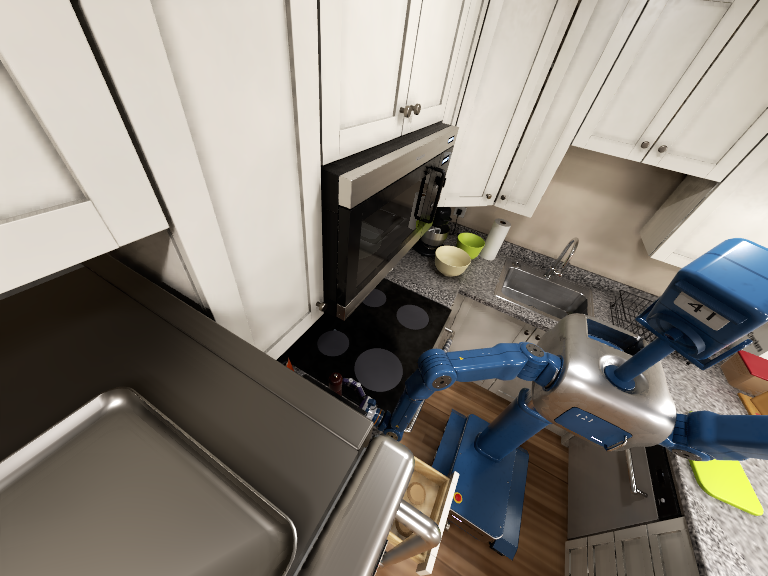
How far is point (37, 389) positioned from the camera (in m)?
0.325

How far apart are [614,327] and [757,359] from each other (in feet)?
4.013

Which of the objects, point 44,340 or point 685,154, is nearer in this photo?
point 44,340

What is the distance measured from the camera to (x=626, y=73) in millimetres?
1123

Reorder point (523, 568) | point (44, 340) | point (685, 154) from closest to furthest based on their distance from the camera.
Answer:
point (44, 340)
point (685, 154)
point (523, 568)

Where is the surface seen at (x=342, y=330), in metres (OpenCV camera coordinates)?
(-0.207, 0.212, 1.376)

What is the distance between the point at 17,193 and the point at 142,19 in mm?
192

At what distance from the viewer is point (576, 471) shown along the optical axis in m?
1.711

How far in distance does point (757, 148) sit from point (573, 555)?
201.9 cm

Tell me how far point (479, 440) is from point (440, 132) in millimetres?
1629

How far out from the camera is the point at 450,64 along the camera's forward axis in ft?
3.043

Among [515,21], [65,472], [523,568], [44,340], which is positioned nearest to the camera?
[65,472]

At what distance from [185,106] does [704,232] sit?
6.446ft

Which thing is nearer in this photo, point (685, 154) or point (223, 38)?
point (223, 38)

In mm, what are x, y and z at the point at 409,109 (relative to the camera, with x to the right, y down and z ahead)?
(68, -477, 737)

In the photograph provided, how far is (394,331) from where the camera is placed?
141.4cm

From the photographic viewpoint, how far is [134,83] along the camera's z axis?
269 millimetres

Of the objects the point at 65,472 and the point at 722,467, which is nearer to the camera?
the point at 65,472

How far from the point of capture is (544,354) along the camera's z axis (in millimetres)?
880

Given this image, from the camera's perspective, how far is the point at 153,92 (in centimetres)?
28.4

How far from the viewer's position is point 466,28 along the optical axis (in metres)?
0.919

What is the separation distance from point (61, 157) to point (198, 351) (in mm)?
251

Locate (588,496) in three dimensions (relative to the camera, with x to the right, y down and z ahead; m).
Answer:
(1.128, 1.150, 1.522)
